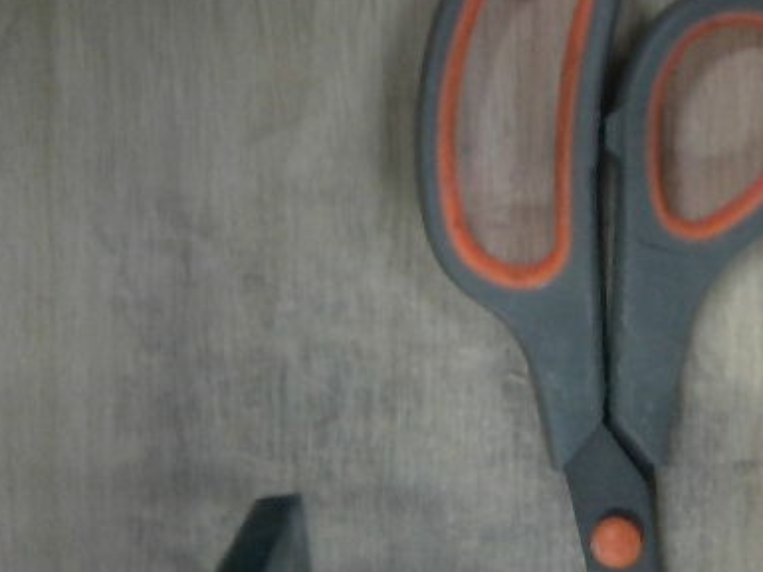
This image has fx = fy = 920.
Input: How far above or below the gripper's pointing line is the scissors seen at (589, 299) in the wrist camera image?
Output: up 34 millimetres
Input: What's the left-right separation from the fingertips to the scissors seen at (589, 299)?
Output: right 2 millimetres
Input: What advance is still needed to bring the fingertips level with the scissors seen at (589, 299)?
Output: 14 millimetres
